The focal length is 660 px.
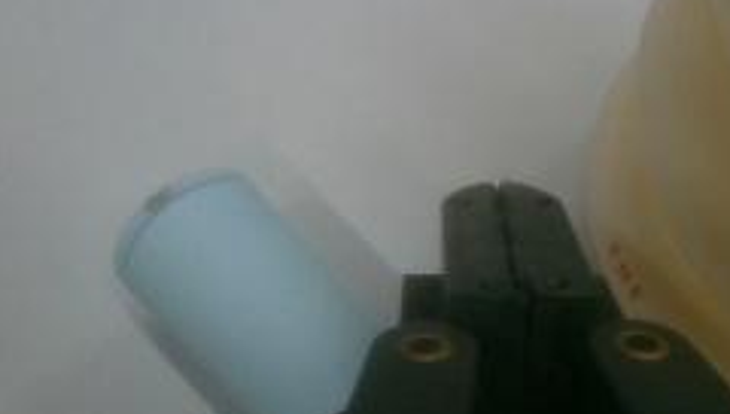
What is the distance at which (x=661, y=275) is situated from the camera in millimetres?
115

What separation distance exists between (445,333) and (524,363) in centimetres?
1.2

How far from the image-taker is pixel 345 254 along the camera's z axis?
0.151m

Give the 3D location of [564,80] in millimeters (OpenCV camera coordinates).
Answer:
(52, -33, 167)

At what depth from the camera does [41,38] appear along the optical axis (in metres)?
0.178

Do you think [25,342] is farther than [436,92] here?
No

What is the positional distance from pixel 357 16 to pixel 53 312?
102 mm

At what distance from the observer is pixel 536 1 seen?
0.178m

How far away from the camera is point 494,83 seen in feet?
0.548

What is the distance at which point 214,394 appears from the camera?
5.50 inches

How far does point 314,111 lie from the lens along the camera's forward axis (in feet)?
0.545

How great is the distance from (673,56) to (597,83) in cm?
6.1

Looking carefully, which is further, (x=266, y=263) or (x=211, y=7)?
(x=211, y=7)

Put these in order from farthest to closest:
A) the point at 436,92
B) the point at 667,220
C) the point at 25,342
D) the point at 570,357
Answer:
the point at 436,92 → the point at 25,342 → the point at 667,220 → the point at 570,357

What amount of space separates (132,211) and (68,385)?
39 mm

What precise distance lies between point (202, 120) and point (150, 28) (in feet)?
0.106

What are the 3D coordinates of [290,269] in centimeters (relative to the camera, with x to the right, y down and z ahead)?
(-1.3, 1.1, 12.1)

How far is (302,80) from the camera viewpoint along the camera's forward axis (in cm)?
17.0

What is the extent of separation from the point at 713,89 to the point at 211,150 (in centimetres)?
11.2

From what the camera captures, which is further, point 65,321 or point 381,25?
point 381,25

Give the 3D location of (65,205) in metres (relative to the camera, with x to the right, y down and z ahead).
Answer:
(-0.068, 0.000, 0.159)

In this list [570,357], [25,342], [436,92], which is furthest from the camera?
[436,92]

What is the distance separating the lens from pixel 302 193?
15.7cm
